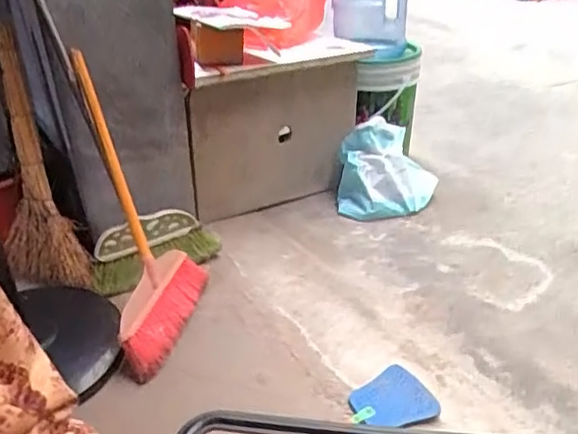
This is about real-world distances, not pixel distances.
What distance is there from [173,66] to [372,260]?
0.73 metres

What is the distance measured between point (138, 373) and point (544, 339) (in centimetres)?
83.6

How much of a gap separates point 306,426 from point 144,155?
3.941 ft

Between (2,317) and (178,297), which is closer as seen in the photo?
(2,317)

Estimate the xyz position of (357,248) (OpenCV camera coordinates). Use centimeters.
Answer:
(20.6, 9.4, 175.1)

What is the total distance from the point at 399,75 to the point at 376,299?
825 mm

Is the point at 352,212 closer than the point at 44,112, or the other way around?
the point at 44,112

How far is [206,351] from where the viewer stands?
1.25 meters

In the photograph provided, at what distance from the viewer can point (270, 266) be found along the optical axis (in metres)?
1.59

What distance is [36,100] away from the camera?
4.593ft

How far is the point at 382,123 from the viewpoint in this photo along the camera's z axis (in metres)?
1.86

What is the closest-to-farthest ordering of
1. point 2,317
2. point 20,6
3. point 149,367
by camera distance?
1. point 2,317
2. point 149,367
3. point 20,6

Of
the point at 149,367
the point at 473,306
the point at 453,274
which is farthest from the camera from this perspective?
the point at 453,274

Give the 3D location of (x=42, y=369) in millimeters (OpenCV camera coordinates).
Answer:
(-137, 85, 324)

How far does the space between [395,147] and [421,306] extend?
2.087 feet

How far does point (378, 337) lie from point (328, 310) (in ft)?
0.47

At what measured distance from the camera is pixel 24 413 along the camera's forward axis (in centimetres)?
28.8

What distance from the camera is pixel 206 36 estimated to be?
4.991 feet

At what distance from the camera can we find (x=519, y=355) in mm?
1196

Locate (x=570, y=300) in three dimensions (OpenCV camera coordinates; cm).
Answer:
(64.9, 19.3, 134.4)

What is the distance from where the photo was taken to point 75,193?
1484 mm

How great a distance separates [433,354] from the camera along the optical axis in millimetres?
1236
